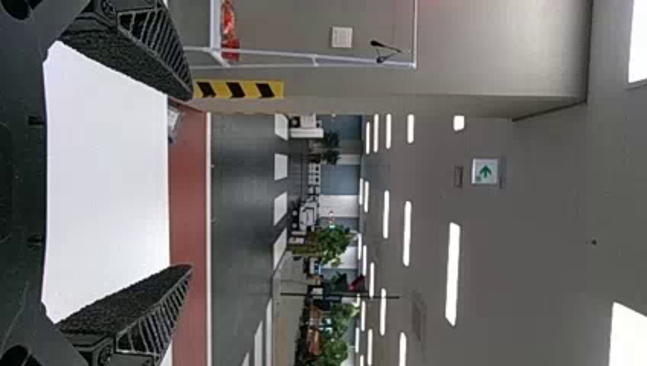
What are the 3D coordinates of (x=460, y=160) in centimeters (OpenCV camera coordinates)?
(166.1, -25.3, 401.7)

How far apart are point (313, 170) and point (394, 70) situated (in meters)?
8.672

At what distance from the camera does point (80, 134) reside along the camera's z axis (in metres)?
0.403

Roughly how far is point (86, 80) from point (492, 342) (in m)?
3.721

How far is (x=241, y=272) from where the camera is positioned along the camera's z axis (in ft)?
14.143

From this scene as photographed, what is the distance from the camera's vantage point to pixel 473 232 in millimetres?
3598

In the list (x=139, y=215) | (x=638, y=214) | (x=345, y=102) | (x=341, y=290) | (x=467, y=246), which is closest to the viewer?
(x=139, y=215)

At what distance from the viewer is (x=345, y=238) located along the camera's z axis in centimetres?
905.5

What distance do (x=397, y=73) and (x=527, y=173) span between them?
4.760ft

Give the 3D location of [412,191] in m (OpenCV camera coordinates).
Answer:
(1.678, 0.184, 6.234)

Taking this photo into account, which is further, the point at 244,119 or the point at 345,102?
the point at 244,119

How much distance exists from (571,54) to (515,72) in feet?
1.188

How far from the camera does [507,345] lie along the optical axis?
113.39 inches

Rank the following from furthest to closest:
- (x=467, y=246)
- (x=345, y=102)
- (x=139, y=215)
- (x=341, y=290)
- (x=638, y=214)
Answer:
(x=341, y=290)
(x=467, y=246)
(x=345, y=102)
(x=638, y=214)
(x=139, y=215)

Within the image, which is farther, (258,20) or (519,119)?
(519,119)

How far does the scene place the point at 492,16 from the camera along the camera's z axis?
79.73 inches

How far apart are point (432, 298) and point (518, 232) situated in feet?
8.446

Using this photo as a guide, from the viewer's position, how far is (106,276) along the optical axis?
1.488 feet

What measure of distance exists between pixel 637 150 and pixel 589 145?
0.305 m

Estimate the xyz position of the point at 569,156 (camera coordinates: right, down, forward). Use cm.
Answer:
(164.1, -16.9, 218.2)

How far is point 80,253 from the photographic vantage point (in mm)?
405

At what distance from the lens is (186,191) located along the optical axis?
2613mm

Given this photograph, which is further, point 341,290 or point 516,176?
point 341,290
